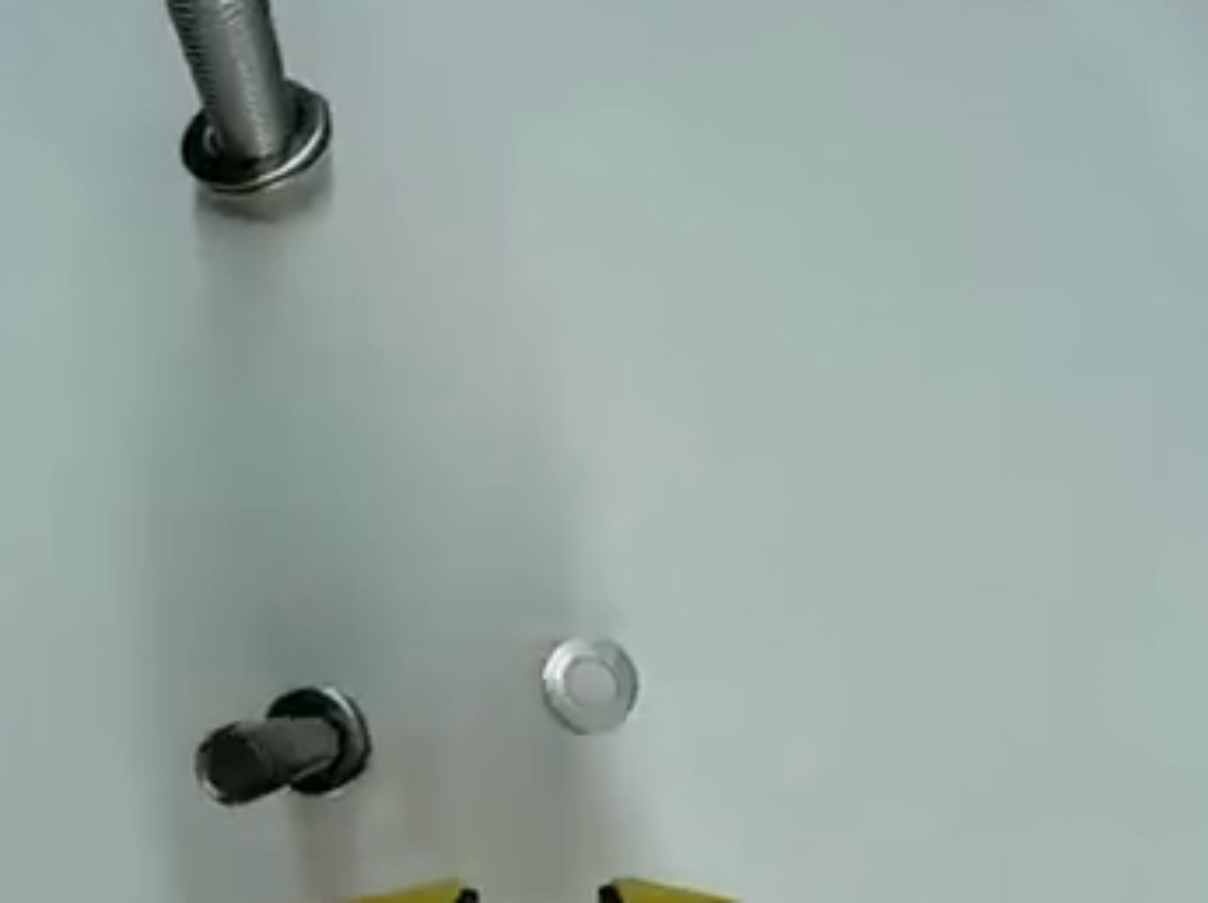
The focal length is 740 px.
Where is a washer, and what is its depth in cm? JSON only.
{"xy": [589, 684], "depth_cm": 14.5}
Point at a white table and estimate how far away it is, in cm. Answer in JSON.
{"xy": [915, 253], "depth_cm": 17.2}
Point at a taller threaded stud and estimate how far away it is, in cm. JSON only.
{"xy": [243, 71], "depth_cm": 11.9}
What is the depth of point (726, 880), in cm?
13.9
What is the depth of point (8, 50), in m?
0.17
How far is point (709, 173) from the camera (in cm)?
17.1
